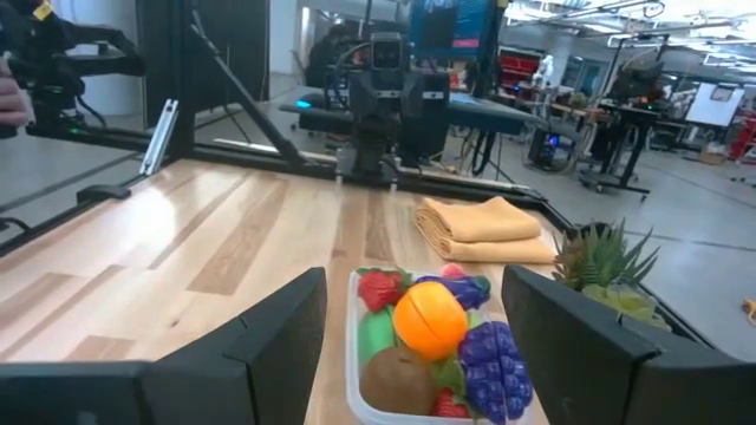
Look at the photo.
Input: Is it the red strawberry @ [382, 287] or the brown kiwi that's closer to the gripper fingers?
Output: the brown kiwi
